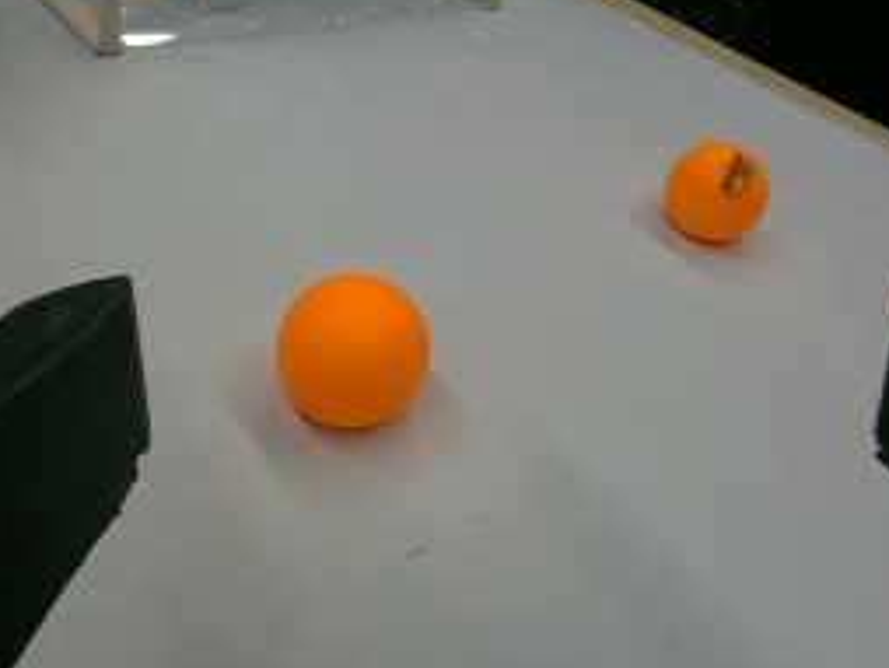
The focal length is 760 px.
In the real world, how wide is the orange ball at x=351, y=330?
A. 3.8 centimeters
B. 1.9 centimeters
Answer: A. 3.8 centimeters
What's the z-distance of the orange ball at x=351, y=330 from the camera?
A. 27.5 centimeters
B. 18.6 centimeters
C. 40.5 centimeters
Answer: B. 18.6 centimeters
